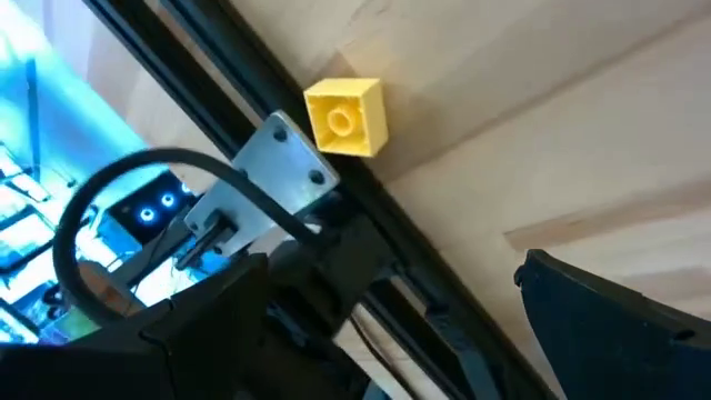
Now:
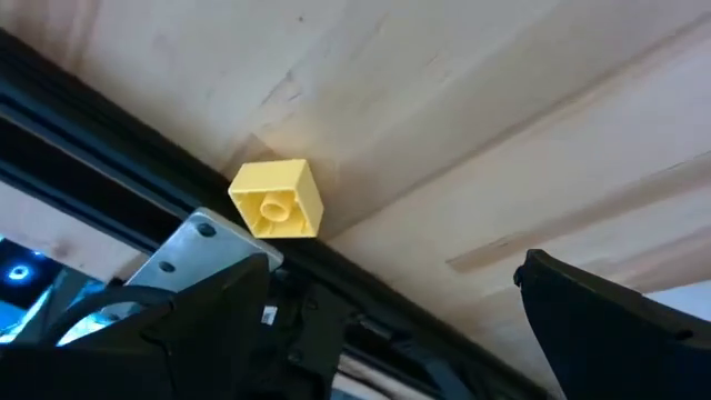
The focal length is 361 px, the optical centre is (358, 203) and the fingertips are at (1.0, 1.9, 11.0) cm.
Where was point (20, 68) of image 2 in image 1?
out of view
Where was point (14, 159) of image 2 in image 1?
[147, 39]
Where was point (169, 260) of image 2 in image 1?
[244, 166]
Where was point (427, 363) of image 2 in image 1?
[459, 348]
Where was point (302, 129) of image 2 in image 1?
[383, 50]
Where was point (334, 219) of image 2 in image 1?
[396, 156]
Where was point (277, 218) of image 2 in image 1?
[341, 131]
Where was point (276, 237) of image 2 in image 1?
[337, 152]
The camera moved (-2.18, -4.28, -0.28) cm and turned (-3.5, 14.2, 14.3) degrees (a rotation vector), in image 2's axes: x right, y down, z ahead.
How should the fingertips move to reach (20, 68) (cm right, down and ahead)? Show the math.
Same point in image 1: out of view, so can't triangulate
Depth ≈ 13.9 cm
Right of the camera ≈ -13.2 cm
Down from the camera ≈ -5.3 cm
Offset = (right, down, depth) − fingertips = (-13.2, -5.3, 13.9) − (1.0, 1.9, 11.0) = (-14.2, -7.2, 2.9) cm
Is that point where the fingertips would close? no
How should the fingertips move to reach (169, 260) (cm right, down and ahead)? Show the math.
Same point in image 1: (244, 166)
Lens distortion: small
Without the rotation = (244, 166) rotated by (3.5, -14.2, -14.3) degrees = (125, 183)
Parallax in y = 183 − 260 = -77 px
Pixels from centre = 183 − 203 = -20 px
Depth = (focal length × move down − pixels from centre × move ahead) / parallax = (361 × (-4.28) − (-20) × (-0.28)) / (-77) = (-1545.08 − 5.6) / (-77) = -1550.68 / (-77) = 20.1 cm
Right of the camera = (x − centre x) × depth / focal length = (169 − 358) × 20.1 / 361 = -10.5 cm
Down from the camera = (y − centre y) × depth / focal length = (260 − 203) × 20.1 / 361 = 3.2 cm
Offset = (right, down, depth) − fingertips = (-10.5, 3.2, 20.1) − (1.0, 1.9, 11.0) = (-11.5, 1.3, 9.1) cm
Is that point where the fingertips would close? no
